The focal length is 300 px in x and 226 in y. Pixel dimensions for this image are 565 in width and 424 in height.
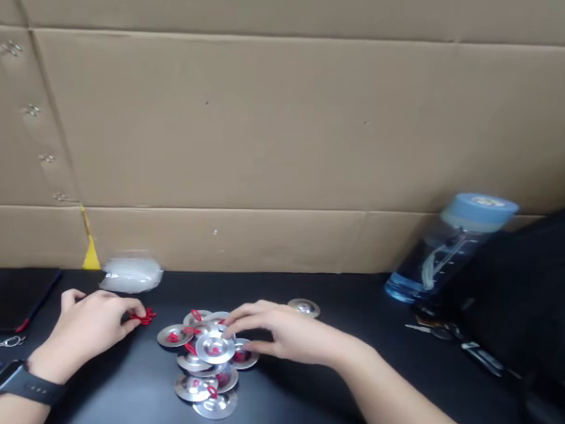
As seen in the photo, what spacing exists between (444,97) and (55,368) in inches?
24.04

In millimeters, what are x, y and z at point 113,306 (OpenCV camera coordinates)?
(-205, 152, 311)

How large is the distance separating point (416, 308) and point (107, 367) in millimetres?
492

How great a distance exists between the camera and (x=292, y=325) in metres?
0.328

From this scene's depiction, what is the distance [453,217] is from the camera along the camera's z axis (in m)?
0.490

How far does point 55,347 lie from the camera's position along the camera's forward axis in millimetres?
240

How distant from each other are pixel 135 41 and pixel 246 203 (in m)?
0.290

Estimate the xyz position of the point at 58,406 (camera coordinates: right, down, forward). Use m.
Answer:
(-0.245, 0.288, 0.246)

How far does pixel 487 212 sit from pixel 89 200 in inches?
22.23

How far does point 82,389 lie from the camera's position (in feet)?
0.888

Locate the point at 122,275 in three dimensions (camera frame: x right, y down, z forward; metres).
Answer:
(-0.277, 0.142, 0.456)

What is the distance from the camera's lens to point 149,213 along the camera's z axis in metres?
0.450

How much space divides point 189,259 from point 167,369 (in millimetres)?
244

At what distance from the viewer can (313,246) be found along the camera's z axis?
1.835 ft

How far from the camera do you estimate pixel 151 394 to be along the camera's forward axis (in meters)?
0.284

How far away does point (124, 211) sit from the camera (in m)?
0.437

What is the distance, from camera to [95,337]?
0.270 metres
